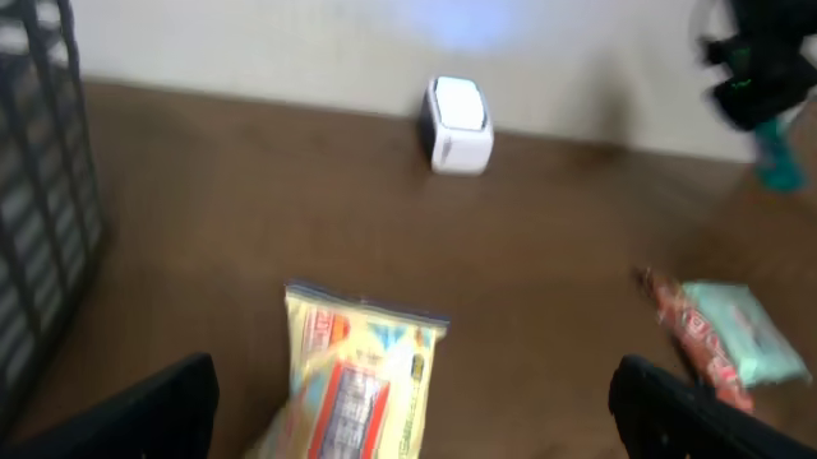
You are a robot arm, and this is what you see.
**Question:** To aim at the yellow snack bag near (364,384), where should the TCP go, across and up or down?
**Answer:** Left 1.2 inches and down 5.7 inches.

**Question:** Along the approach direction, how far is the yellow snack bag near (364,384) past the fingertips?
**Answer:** 5.3 inches.

